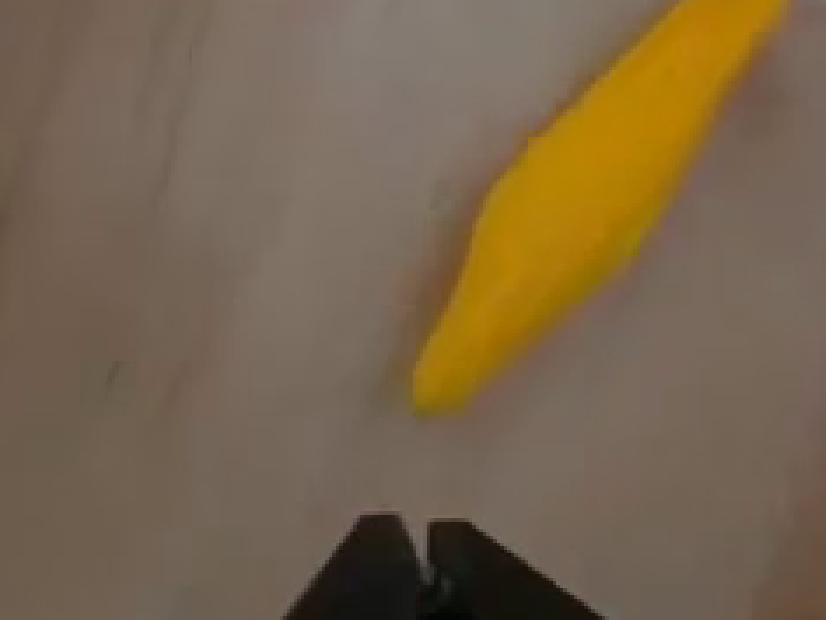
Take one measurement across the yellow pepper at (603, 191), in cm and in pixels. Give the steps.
Actual span ≈ 1.7 cm
Opposite edges: (536, 135), (649, 230)
Apparent span = √((649 − 536)² + (230 − 135)²) = 148 px
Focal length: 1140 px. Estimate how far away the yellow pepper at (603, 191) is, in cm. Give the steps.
Distance = focal length × actual span ÷ apparent span = 1140 × 1.7 ÷ 148 = 13.1 cm
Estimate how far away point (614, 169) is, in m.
0.127
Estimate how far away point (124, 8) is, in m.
0.122
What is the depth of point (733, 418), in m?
0.145
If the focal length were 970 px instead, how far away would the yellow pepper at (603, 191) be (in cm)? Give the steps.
Distance = focal length × actual span ÷ apparent span = 970 × 1.7 ÷ 148 = 11.1 cm
